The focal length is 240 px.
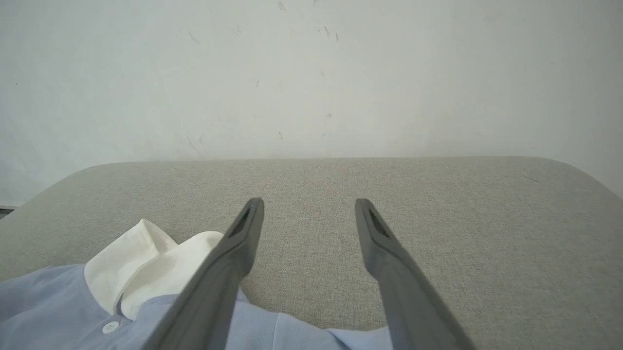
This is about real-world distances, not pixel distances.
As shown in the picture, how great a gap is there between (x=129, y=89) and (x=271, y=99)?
0.381 meters

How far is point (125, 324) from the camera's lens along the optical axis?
0.203 metres

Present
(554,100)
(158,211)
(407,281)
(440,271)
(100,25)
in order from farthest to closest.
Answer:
(100,25) → (554,100) → (158,211) → (440,271) → (407,281)

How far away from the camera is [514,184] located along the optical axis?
0.339m

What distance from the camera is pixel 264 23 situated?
460 millimetres

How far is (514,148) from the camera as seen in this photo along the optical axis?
1.669 ft

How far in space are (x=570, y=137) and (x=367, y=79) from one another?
1.441ft

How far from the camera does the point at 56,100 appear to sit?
673 millimetres

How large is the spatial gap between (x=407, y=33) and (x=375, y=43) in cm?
5.7

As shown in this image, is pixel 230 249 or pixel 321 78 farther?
pixel 321 78

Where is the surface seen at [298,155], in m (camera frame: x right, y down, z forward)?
(-0.028, -0.048, 0.623)

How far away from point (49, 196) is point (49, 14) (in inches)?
17.07

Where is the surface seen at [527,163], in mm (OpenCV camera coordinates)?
(370, -17, 396)

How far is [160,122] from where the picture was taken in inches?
25.54

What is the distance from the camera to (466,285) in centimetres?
21.7

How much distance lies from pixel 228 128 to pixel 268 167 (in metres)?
0.235

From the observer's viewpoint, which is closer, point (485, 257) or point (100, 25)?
point (485, 257)

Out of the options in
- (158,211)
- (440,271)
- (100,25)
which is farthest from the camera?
(100,25)

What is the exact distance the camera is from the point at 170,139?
678 mm

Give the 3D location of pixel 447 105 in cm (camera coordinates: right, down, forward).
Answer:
(28.2, -13.9, 48.6)

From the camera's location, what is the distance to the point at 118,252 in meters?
0.258

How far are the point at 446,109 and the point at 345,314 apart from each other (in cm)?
45.7
